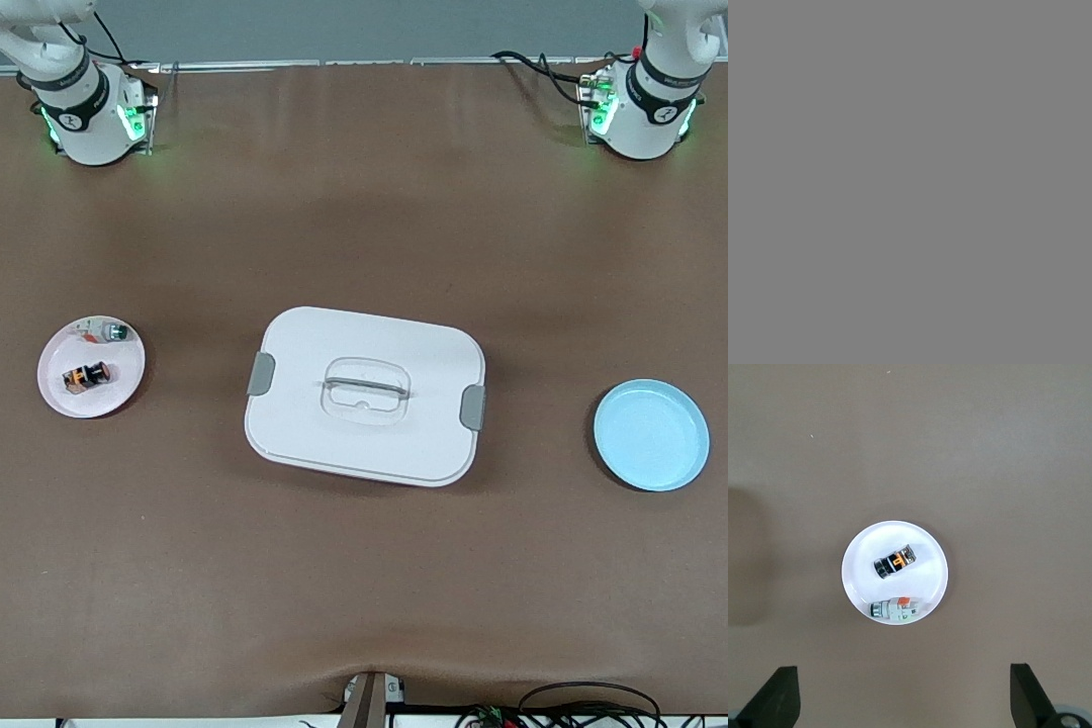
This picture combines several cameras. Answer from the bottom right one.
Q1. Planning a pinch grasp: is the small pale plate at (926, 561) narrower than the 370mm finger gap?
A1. Yes.

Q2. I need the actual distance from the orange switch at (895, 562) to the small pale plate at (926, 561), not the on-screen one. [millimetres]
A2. That's roughly 61mm.

